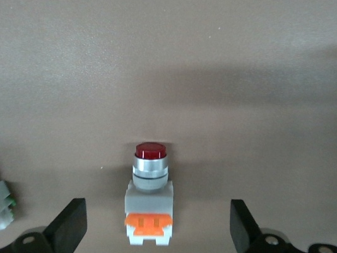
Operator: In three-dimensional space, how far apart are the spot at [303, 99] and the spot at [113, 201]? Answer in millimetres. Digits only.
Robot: 183
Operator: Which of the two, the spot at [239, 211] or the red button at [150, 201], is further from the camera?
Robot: red button at [150, 201]
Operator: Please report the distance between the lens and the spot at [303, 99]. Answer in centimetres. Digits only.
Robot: 20.0
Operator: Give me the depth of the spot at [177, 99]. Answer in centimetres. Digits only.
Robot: 19.8
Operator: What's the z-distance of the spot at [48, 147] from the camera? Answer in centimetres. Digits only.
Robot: 20.4
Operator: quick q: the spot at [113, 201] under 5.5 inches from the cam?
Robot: No
